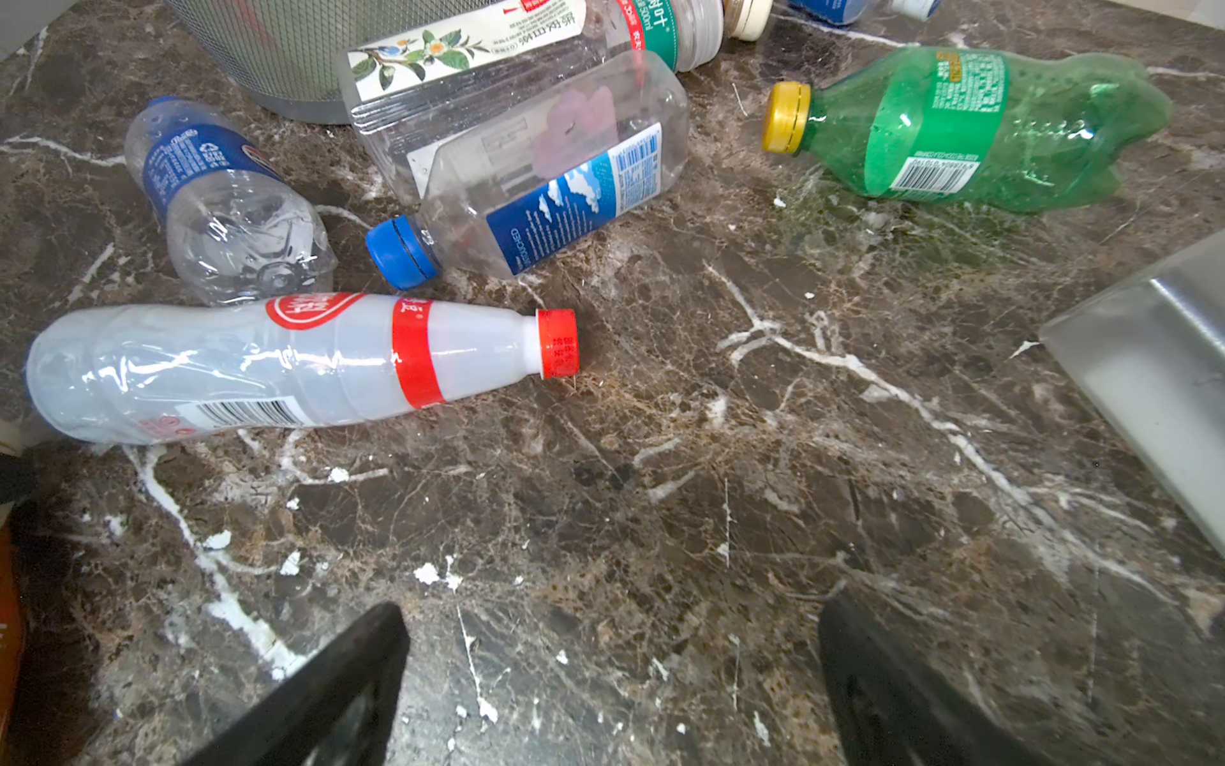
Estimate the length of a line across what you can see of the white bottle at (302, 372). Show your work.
True size ≈ 5.0 cm
Edge pixels: (298, 296), (306, 426)
Size in the image = √((306 − 298)² + (426 − 296)²) = 130 px
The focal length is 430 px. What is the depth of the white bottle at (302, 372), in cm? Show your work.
Depth = focal length × true size / size in the image = 430 × 5.0 / 130 = 16.5 cm
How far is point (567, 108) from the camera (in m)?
0.198
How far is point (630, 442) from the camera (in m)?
0.202
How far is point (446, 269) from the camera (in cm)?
24.0
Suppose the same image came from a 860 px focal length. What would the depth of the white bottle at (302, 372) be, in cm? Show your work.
Depth = focal length × true size / size in the image = 860 × 5.0 / 130 = 33.1 cm
